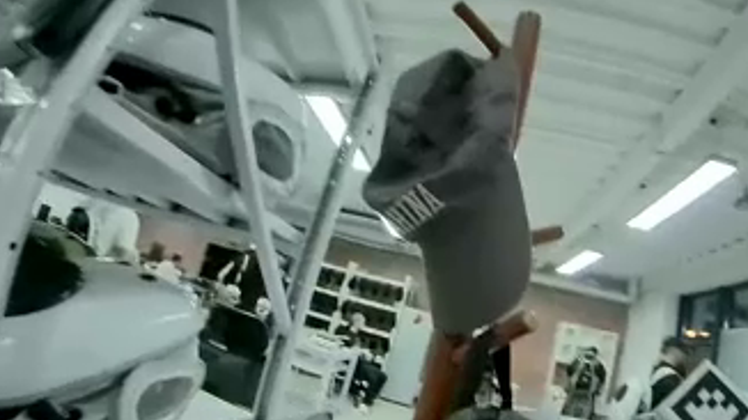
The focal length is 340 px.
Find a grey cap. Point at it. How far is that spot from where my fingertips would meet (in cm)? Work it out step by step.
Where the fingertips would meet: pixel (438, 405), depth ≈ 11.0 cm
Grey cap: pixel (446, 180), depth ≈ 25.6 cm
Forward = object depth − fingertip depth = 25.6 − 11.0 = 14.6 cm
Right of the fingertips ≈ 1.6 cm
Down from the fingertips ≈ -10.4 cm
Distance = √(forward² + right² + down²) = √(14.6² + 1.6² + (-10.4)²) = 18.0 cm
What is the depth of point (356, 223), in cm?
493.0
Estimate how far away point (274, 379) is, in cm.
67.1
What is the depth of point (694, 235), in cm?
319.3
